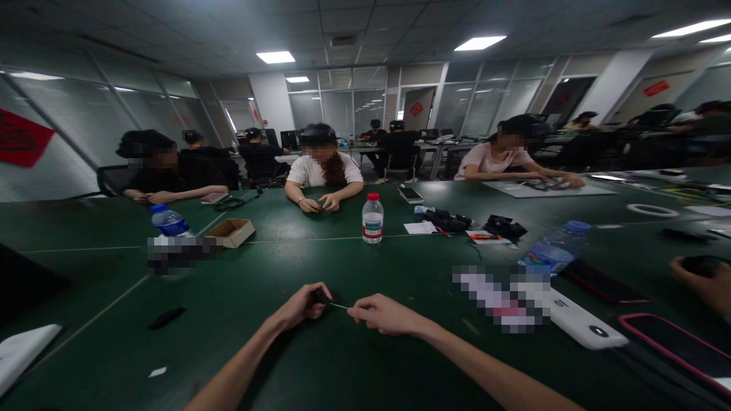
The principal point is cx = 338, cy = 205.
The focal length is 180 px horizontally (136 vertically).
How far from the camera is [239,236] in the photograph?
653mm

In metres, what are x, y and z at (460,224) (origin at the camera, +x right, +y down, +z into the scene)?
(0.424, 0.090, 0.639)

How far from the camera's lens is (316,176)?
115.6 centimetres

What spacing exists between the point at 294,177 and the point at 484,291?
1039mm

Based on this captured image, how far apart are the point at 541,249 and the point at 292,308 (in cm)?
60.0

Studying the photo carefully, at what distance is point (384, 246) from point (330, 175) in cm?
67.5

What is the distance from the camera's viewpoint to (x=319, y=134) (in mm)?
922

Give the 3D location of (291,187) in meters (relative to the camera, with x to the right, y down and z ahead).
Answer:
(-0.275, -0.129, 1.049)

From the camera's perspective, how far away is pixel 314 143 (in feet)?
3.067

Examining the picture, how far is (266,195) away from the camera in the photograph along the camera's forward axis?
108.6 cm

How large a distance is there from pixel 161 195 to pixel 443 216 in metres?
1.559

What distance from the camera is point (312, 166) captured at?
3.746ft

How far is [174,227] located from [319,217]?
0.493 metres

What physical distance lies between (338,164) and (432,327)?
38.33 inches

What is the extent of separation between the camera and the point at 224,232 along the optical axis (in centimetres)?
74.4

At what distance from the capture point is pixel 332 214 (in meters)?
0.854

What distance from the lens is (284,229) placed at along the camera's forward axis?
0.747 metres

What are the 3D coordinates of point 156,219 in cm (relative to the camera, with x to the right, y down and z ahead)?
(-53.4, 5.8, 53.4)
